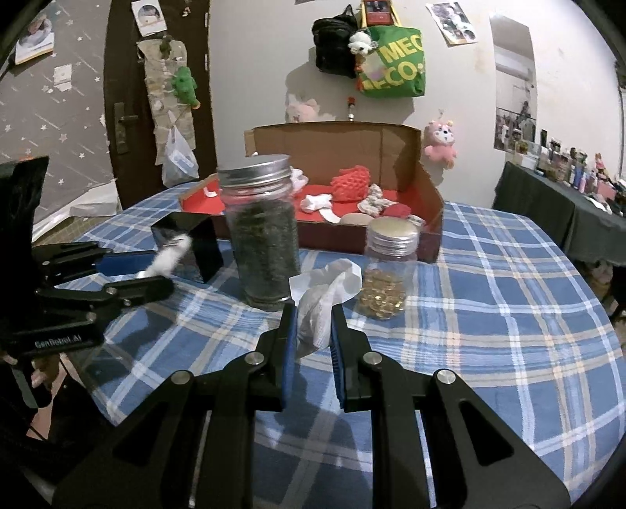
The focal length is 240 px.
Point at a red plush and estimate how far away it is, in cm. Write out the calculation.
Position in the image: (351, 186)
Edge pixels: (330, 184), (369, 182)
Size in pixels = sqrt((369 - 330)^2 + (184 - 182)^2) = 39 px
Actual size ≈ 7.0 cm
Distance = focal length * actual size / size in pixels = 240 * 7.0 / 39 = 43.1 cm
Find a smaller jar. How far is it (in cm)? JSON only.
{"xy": [392, 237], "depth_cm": 16.2}
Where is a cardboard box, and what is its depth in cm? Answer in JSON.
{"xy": [320, 149], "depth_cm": 47.8}
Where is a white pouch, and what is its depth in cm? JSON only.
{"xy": [179, 161], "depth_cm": 106.0}
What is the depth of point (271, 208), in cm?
16.7
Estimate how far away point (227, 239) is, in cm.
32.6
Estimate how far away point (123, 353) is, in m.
0.155
